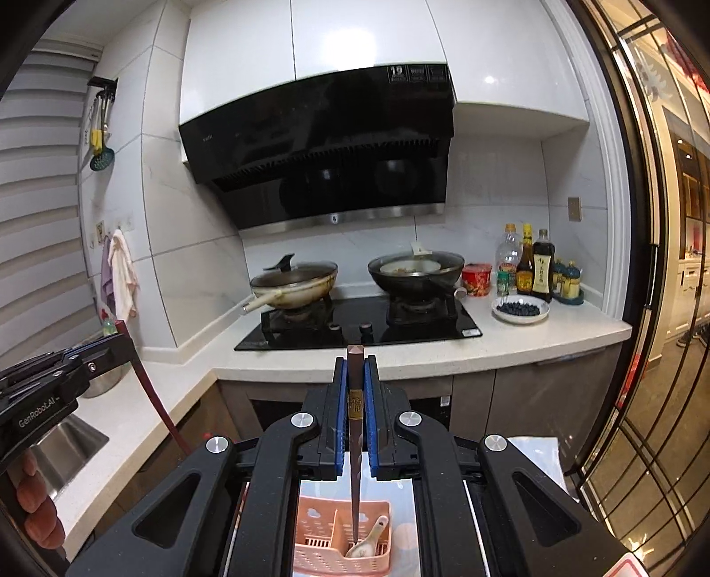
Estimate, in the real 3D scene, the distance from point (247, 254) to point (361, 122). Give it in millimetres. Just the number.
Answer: 816
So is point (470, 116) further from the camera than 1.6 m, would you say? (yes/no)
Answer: No
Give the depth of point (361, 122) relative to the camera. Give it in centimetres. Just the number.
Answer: 68.4
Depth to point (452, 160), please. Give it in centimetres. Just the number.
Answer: 100.5
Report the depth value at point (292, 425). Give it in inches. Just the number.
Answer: 2.9
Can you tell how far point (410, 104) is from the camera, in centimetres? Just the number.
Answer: 63.3
